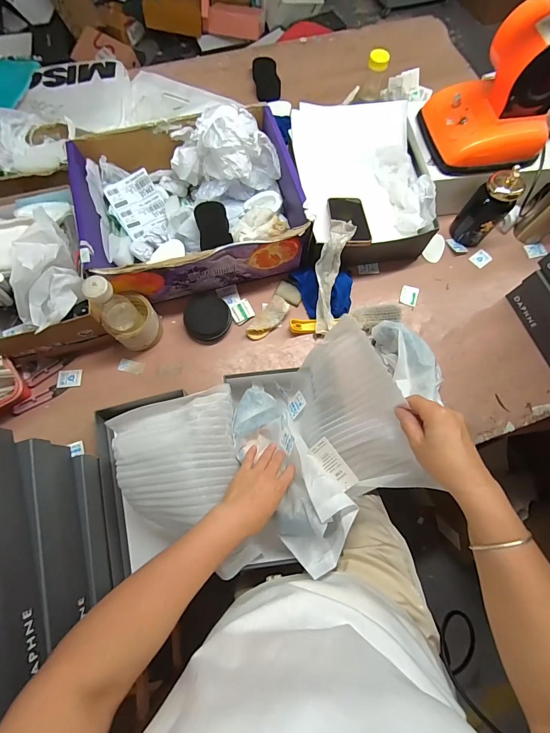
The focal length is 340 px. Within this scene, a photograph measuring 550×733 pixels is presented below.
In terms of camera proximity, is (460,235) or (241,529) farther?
(460,235)

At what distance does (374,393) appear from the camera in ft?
1.539

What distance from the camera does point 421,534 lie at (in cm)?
123.0

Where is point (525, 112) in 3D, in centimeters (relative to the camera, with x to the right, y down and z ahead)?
(46.5, -47.2, 62.3)

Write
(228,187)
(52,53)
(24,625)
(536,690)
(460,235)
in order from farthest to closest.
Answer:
(52,53) → (460,235) → (228,187) → (24,625) → (536,690)

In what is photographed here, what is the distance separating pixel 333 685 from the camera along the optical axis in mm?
257

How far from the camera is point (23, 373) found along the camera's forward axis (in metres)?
0.656

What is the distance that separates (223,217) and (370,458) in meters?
0.512

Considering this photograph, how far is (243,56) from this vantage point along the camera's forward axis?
91.9cm

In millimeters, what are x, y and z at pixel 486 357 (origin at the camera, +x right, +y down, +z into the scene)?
(434, -19, 689)

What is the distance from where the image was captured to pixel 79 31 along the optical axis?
1854 millimetres

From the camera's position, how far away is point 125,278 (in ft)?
1.978

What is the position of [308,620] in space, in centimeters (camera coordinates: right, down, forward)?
(3.6, 27.7, 36.5)

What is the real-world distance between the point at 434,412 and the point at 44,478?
502mm

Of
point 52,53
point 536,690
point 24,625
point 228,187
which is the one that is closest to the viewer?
point 536,690

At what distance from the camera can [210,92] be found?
0.904m

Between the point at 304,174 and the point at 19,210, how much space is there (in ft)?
1.901

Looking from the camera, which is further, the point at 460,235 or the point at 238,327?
the point at 460,235

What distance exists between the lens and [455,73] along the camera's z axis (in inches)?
34.76

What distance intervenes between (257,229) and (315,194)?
6.41 inches

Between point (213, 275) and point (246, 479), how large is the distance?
15.43 inches

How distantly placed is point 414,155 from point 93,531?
920 mm

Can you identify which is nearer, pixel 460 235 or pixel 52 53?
pixel 460 235
